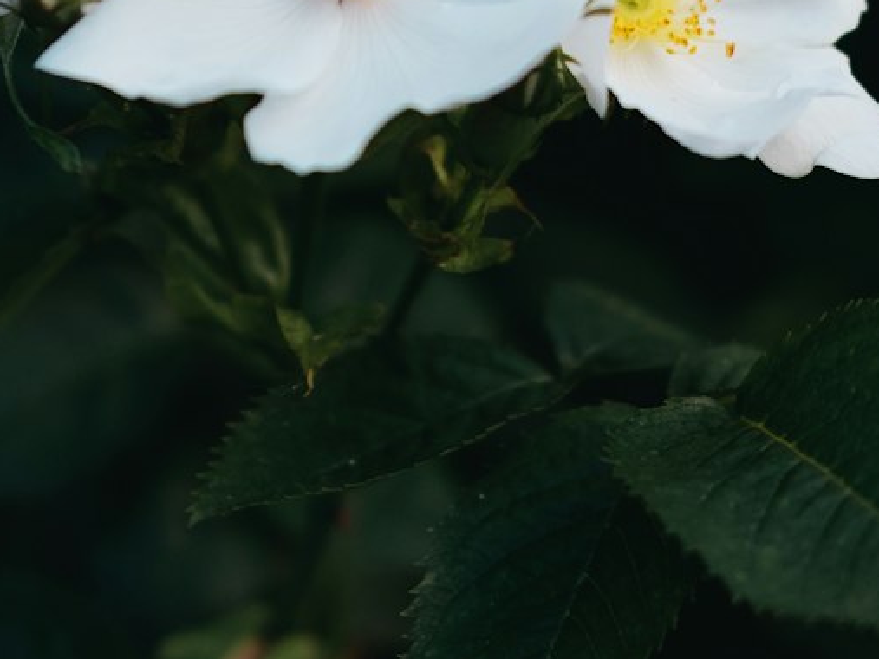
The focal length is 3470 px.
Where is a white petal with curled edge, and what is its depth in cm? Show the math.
Position in the image: (399, 71)
Endpoints: (247, 141), (559, 0)
Size in pixels = sqrt((559 - 247)^2 + (141 - 0)^2) = 342 px
Actual size: about 3.2 cm
Distance from the camera = focal length * actual size / size in pixels = 3470 * 3.2 / 342 = 32.5 cm
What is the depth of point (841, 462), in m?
0.317
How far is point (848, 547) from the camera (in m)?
0.308
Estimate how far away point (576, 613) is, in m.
0.321
